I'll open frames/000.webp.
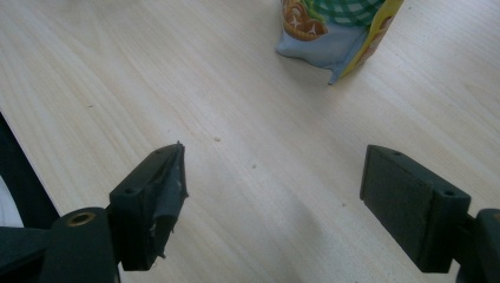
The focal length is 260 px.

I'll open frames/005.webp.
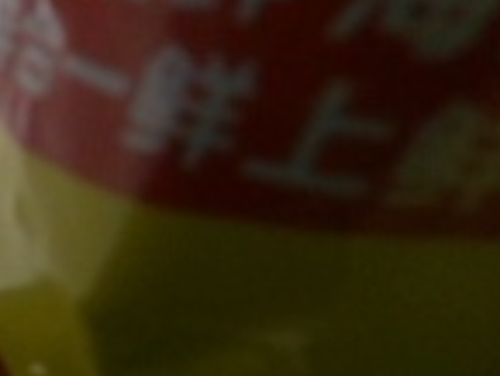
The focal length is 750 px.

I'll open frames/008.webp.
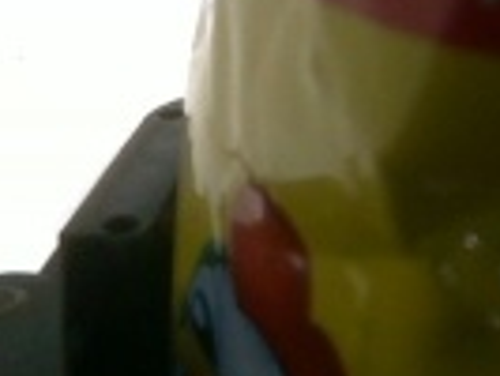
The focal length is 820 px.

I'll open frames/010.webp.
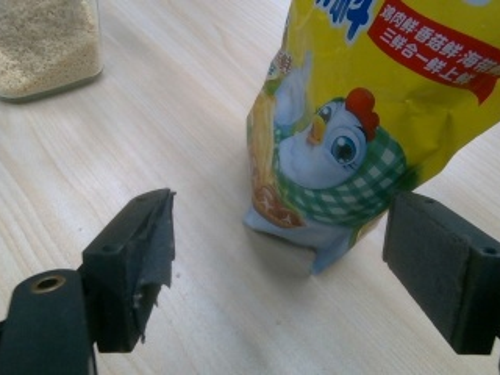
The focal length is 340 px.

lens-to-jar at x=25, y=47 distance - 18.8 centimeters
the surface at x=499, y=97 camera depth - 8.7 centimeters
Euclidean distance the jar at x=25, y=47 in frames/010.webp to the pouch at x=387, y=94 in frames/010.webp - 19.5 centimeters
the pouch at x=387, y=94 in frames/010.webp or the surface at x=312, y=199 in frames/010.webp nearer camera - the pouch at x=387, y=94 in frames/010.webp
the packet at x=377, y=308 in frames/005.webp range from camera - 5.6 centimeters
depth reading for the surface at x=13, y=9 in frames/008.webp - 29.3 centimeters
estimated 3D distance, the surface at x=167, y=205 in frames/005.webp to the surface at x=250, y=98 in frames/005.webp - 0.9 centimeters
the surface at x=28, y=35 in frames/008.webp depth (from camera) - 31.2 centimeters
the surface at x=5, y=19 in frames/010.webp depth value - 17.0 centimeters
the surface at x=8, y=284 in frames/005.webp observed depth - 5.9 centimeters
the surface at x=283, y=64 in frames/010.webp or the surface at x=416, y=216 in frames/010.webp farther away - the surface at x=283, y=64 in frames/010.webp
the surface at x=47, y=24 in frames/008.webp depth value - 32.0 centimeters
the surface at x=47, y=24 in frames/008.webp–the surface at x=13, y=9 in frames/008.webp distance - 2.7 centimeters
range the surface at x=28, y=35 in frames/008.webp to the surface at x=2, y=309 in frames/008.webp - 24.3 centimeters
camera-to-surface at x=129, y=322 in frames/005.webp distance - 5.5 centimeters
